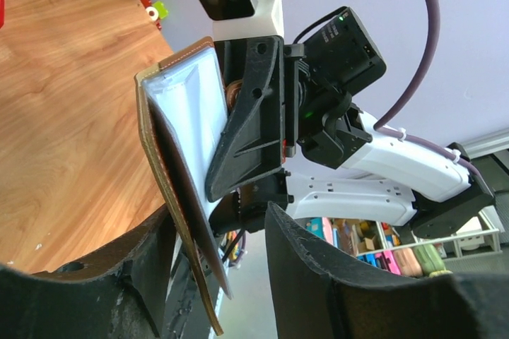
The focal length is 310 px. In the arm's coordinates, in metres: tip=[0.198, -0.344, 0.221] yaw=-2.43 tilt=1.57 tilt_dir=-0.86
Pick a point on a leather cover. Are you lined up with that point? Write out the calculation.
Leather cover: at (194, 234)
Spot straight below the gripper: (7, 288)
Error right in the picture ≈ -0.005 m, after correcting for the viewing angle (in raw pixels, the point is right of the landing spot)
Error up in the picture ≈ -0.014 m, after correcting for the viewing angle (in raw pixels, the point is above the landing spot)
Picture right, in the arm's axes = (cos(yaw), sin(yaw)) = (cos(-2.43), sin(-2.43)) = (-0.757, -0.653)
Picture up, in the arm's axes = (-sin(yaw), cos(yaw)) = (0.653, -0.757)
Move = error right × picture right + error up × picture up = -0.005 × (-0.757, -0.653) + (-0.014) × (0.653, -0.757) = (-0.005, 0.014) m
Target = tip + move = (0.198, -0.344) + (-0.005, 0.014) = (0.193, -0.330) m
Distance to move = √((-0.005)² + 0.014²) = 0.015 m
Lined up (within 0.02 m)? 0.015 < 0.02, so yes
